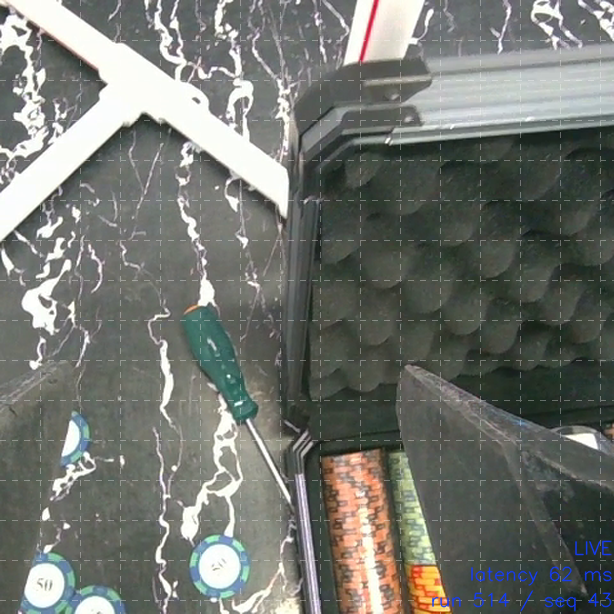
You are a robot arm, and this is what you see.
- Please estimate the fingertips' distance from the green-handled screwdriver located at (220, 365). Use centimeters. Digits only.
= 23.7
